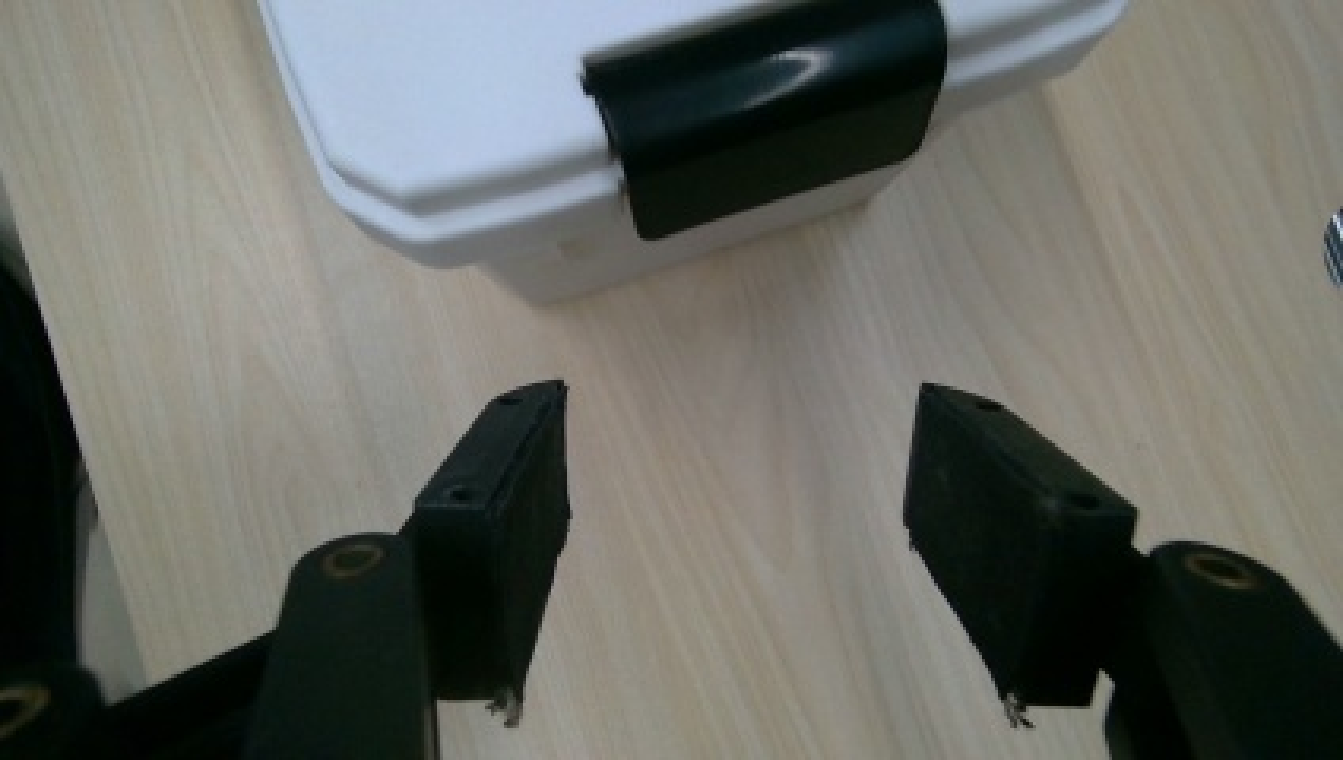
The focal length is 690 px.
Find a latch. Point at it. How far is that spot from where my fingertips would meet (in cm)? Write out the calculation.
Where the fingertips would meet: at (725, 419), depth: about 11.2 cm
Latch: at (768, 102), depth: about 12.9 cm
Forward = object depth - fingertip depth = 12.9 - 11.2 = 1.7 cm
Right of the fingertips: about 1.0 cm
Down from the fingertips: about -5.9 cm
Total distance = sqrt(forward^2 + right^2 + down^2) = sqrt(1.7^2 + 1.0^2 + (-5.9)^2) = 6.2 cm
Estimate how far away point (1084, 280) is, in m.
0.279
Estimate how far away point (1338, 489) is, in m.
0.276
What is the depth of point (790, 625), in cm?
26.4
